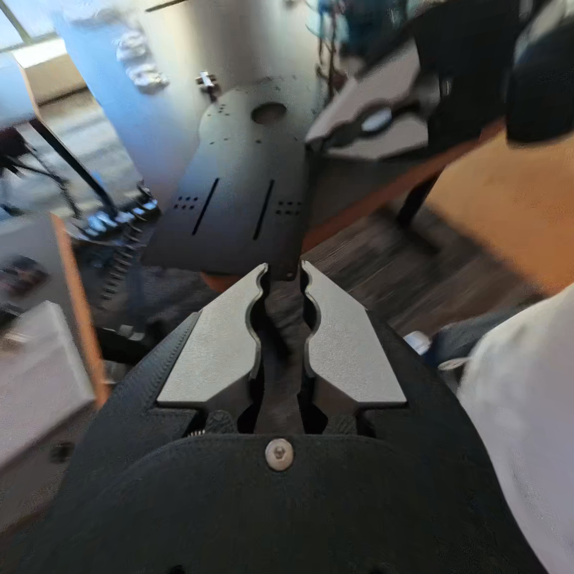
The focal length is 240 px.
[request] Distance from camera: which is greater, the spot at (429, 256) or the spot at (322, 357)?
Options: the spot at (322, 357) | the spot at (429, 256)
[reply] the spot at (429, 256)
[request] dist the spot at (363, 537) to the spot at (429, 256)?
Options: 4.451 m | 2.661 m | 1.591 m | 0.951 m
[reply] 1.591 m
[request] From the camera's viewpoint, is the spot at (420, 137) closer in than the spot at (499, 250)?
Options: Yes | No
[reply] Yes
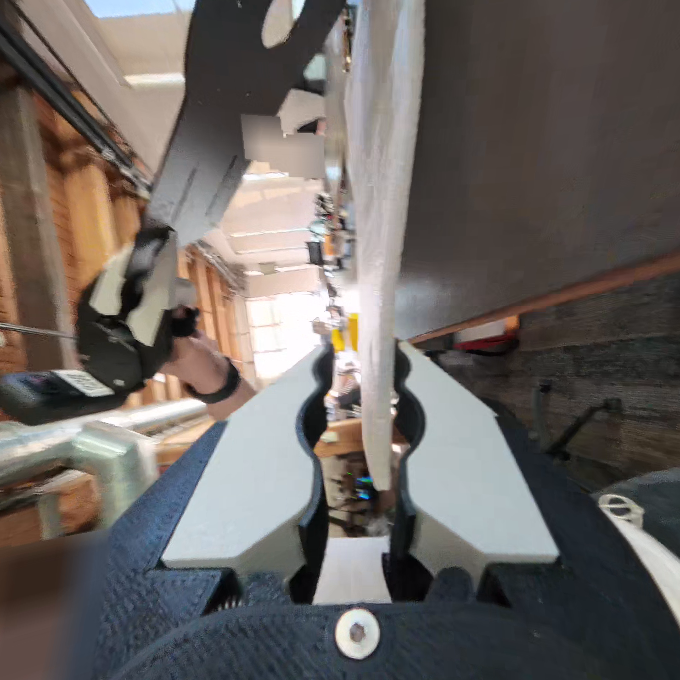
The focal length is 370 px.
[request] Distance from camera: which is greater, the spot at (152, 406) or the spot at (327, 573)?
Options: the spot at (152, 406) | the spot at (327, 573)
[reply] the spot at (152, 406)
[request] dist the spot at (572, 323) to the spot at (589, 306)?
Options: 0.087 m | 0.271 m | 0.127 m | 0.185 m
[reply] 0.127 m
[request] From the camera's viewpoint, is the spot at (50, 501) closer in than the spot at (572, 323)?
Options: No | Yes
[reply] No
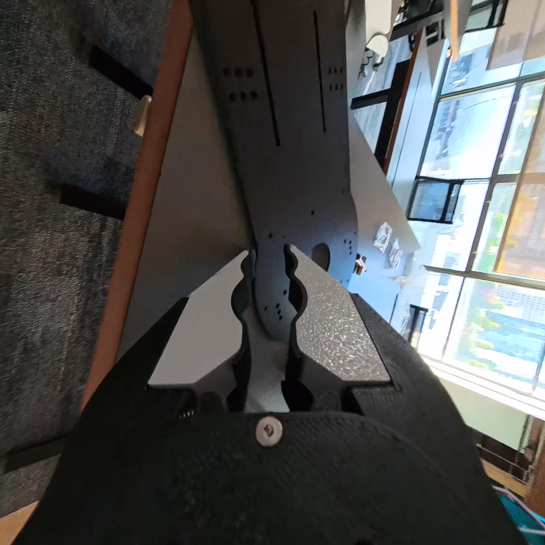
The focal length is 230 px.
[request] Distance from camera: which is greater, the spot at (238, 73) or the spot at (520, 383)?
Options: the spot at (520, 383) | the spot at (238, 73)
[reply] the spot at (520, 383)
[request] dist the spot at (456, 340) to the spot at (523, 218)?
Options: 1.573 m | 0.776 m
[reply] 1.573 m
[request] From the camera's viewpoint, is the spot at (69, 157) closer in than the spot at (512, 363)?
Options: No | Yes
[reply] Yes
